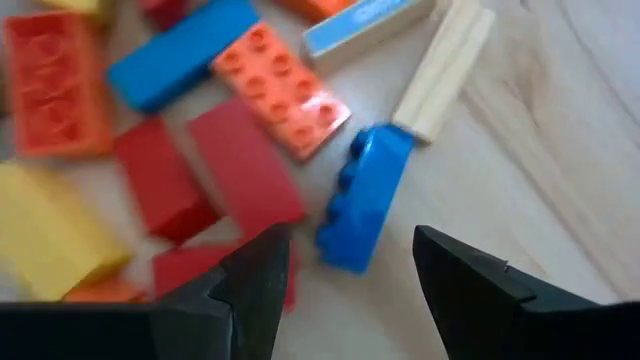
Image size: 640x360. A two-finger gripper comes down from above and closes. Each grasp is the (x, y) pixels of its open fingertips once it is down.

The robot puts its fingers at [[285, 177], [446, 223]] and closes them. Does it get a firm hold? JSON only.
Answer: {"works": false, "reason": "blocked"}

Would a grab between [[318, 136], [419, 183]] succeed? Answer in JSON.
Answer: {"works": true}

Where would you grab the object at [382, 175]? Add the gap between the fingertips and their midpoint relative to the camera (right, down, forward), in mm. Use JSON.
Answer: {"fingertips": [[301, 263], [415, 133]], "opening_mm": 88, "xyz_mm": [17, 7, 165]}

